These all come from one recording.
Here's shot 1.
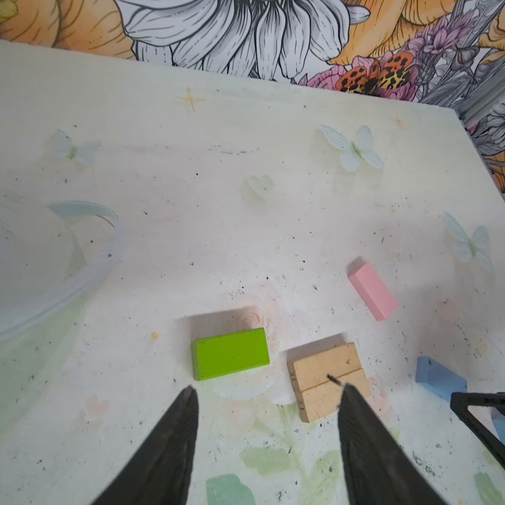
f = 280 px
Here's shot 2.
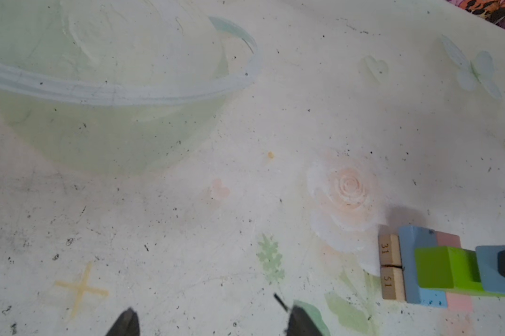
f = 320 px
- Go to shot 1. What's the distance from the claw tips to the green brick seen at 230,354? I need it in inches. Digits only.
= 5.8
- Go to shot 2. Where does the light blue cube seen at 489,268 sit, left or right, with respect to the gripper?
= right
